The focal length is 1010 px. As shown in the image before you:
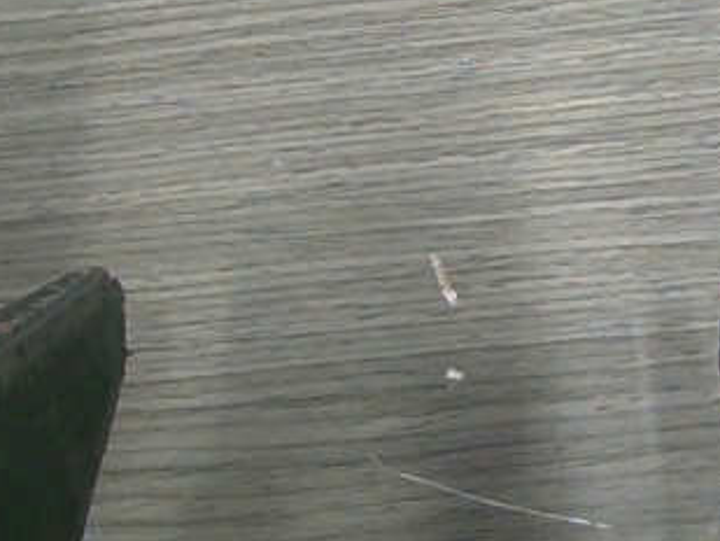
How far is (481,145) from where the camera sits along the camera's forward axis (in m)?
0.19

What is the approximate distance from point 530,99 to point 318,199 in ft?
0.15

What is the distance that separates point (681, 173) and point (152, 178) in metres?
0.10

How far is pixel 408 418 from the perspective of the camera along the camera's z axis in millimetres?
181

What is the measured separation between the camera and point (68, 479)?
0.13m

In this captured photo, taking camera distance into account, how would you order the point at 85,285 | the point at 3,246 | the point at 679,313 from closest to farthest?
the point at 85,285 < the point at 679,313 < the point at 3,246

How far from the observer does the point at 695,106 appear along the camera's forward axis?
0.616 ft

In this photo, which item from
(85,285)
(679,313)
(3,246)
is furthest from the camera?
(3,246)

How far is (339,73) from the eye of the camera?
7.92 inches

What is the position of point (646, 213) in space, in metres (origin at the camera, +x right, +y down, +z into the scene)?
(0.054, -0.011, 0.184)

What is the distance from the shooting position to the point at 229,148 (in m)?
0.20

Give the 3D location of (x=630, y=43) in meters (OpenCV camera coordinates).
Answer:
(0.054, -0.045, 0.193)

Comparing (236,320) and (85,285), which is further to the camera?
(236,320)

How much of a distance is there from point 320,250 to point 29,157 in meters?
0.06

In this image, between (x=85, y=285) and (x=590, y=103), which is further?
(x=590, y=103)

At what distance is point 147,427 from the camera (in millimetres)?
188

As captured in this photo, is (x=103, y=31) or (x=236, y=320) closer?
(x=236, y=320)

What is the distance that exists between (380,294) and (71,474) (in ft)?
0.23

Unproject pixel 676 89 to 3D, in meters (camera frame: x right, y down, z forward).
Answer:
(0.062, -0.035, 0.189)

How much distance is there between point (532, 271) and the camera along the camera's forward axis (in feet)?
0.61

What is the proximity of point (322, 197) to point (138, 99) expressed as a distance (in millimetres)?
45

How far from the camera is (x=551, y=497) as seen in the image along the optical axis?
174 millimetres

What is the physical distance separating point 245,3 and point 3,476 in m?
0.12
